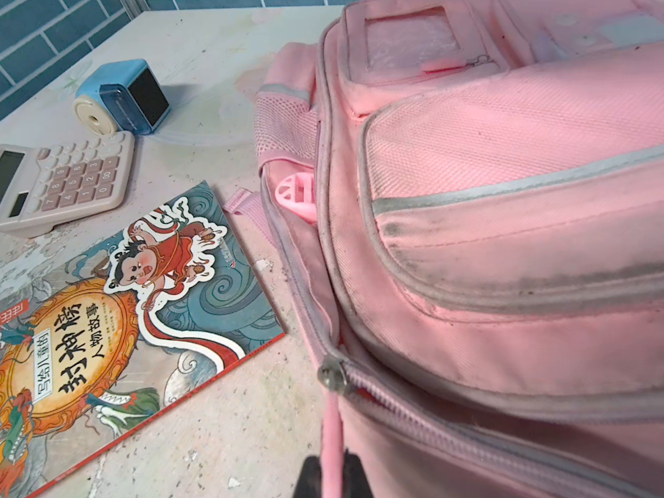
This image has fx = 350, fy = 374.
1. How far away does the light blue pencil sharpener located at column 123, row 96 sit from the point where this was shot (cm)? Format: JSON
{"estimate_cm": 39.3}
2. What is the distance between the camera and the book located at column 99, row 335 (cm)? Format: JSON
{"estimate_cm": 26.1}
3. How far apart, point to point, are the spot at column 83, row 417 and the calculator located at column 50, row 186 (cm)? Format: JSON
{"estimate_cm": 24.8}
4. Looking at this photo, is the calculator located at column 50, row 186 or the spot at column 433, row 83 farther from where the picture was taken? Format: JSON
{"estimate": "calculator located at column 50, row 186"}
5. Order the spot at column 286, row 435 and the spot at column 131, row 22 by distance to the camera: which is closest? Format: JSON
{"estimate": "spot at column 286, row 435"}
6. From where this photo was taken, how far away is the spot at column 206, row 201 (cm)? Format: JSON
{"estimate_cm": 31.9}
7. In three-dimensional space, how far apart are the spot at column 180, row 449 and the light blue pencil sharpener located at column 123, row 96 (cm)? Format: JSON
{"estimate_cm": 35.6}
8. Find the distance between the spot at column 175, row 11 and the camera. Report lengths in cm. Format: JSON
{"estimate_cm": 67.1}
